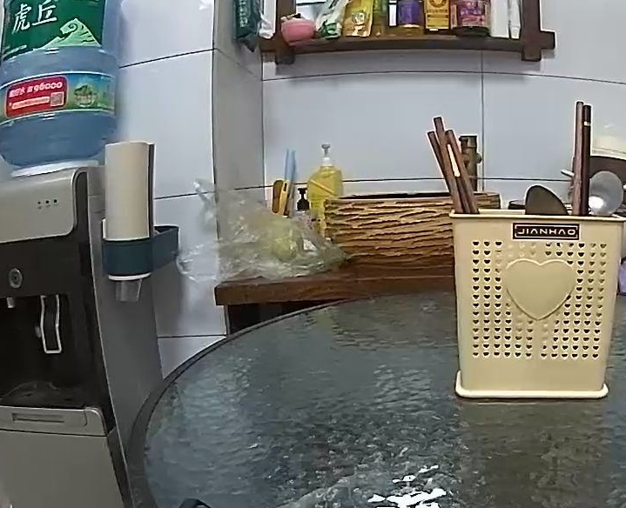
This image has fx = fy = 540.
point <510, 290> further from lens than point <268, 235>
No

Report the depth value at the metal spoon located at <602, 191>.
42.6 cm

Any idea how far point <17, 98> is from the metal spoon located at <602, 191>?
93.4 cm

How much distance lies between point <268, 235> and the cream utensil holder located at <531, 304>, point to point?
73.6 cm

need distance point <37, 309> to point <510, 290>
82.4 cm

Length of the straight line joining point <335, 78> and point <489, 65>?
41.1 cm

